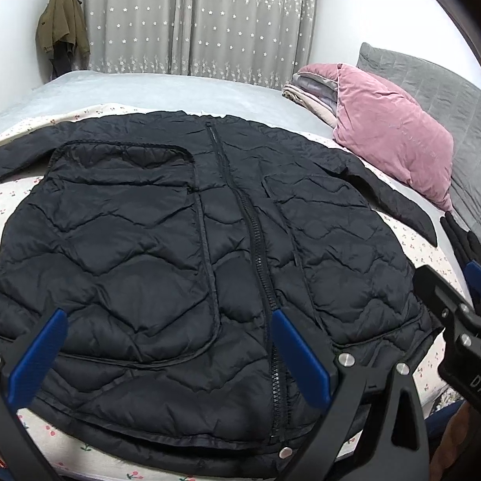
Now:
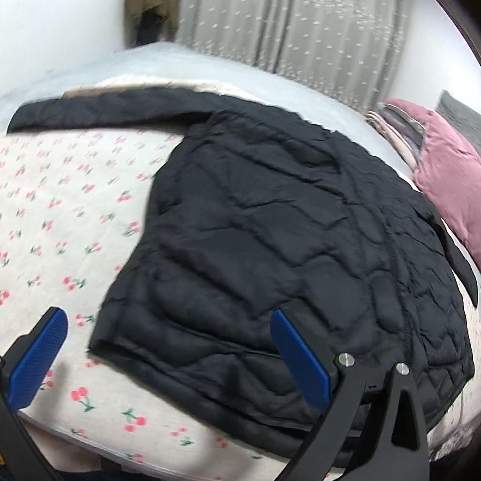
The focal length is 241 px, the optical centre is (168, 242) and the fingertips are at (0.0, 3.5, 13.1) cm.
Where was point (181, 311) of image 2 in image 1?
out of view
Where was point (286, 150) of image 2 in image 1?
[126, 160]
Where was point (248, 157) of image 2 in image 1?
[83, 181]
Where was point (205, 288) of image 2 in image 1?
[11, 306]
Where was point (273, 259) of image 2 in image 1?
[74, 273]
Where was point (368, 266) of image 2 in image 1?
[212, 251]
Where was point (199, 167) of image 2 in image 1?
[33, 206]
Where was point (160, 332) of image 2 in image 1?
out of view
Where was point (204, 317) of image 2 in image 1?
[10, 328]
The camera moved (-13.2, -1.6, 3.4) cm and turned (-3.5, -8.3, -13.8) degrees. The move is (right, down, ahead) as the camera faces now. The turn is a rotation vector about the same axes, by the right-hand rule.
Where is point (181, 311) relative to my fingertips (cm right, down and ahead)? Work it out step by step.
In image 1: out of view, so can't triangulate
Depth by eye ≈ 13.8 cm
Right of the camera = (x - centre x) * depth / focal length = (181 - 168) * 13.8 / 241 = 0.7 cm
Down from the camera = (y - centre y) * depth / focal length = (311 - 242) * 13.8 / 241 = 4.0 cm
From the fingertips = (right, down, depth) - fingertips = (0.7, 4.0, 13.8) - (0.0, 3.5, 13.1) = (0.7, 0.5, 0.7) cm
If I closed now, would that point be between the fingertips? maybe
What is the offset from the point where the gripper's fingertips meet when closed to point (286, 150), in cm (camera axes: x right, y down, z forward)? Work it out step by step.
In image 1: (126, 160)
Lens distortion: too large to triangulate
Depth by eye ≈ 26.8 cm
Right of the camera ≈ 15.2 cm
Down from the camera ≈ -11.9 cm
From the fingertips = (right, down, depth) - fingertips = (15.2, -11.9, 26.8) - (0.0, 3.5, 13.1) = (15.2, -15.4, 13.7) cm
If I closed now, would that point be between the fingertips? no
